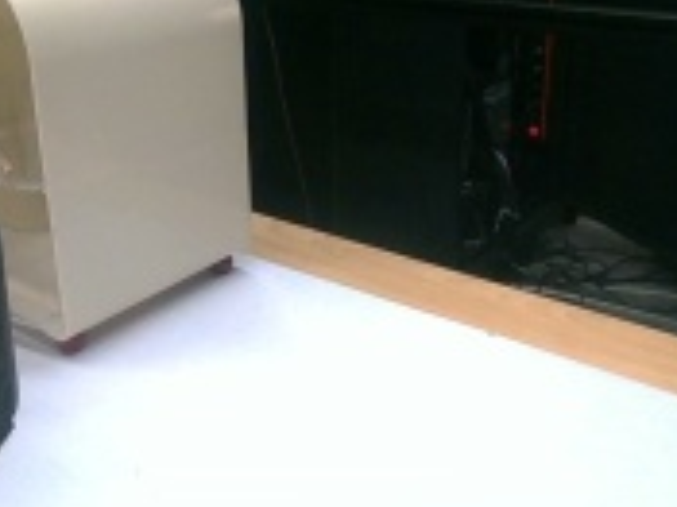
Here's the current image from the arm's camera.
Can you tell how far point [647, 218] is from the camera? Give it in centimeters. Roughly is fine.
211 centimeters
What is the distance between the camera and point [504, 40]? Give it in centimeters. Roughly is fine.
210 centimeters
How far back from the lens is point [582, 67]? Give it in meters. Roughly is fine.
2.26 meters
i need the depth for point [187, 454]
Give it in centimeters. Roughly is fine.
40 centimeters
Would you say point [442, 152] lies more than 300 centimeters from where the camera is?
no
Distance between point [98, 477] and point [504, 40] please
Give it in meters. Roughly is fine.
1.91 meters
